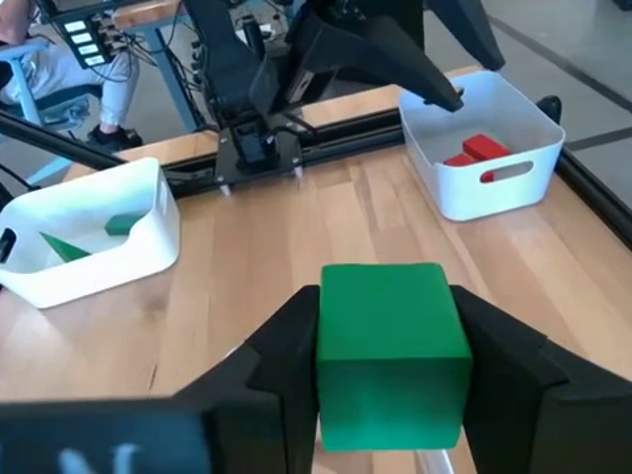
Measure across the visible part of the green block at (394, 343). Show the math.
Real size ≈ 4.1 cm
Endpoints: (394, 263), (394, 449)
Size in pixels = 449 − 263 = 186 px
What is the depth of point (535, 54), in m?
2.492
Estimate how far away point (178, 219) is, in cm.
57.4
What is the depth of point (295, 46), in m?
0.232
